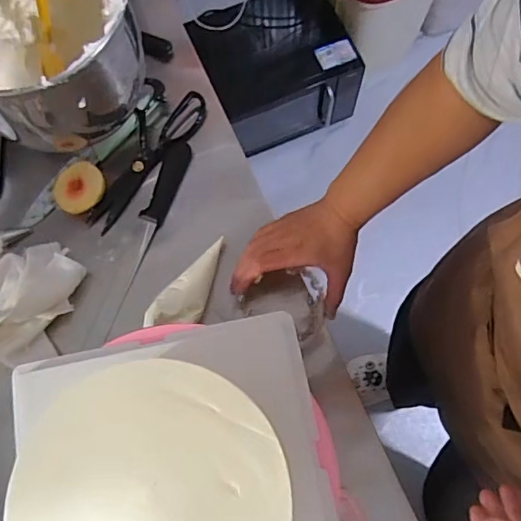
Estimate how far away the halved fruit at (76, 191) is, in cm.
67.8
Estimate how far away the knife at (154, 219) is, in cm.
67.7
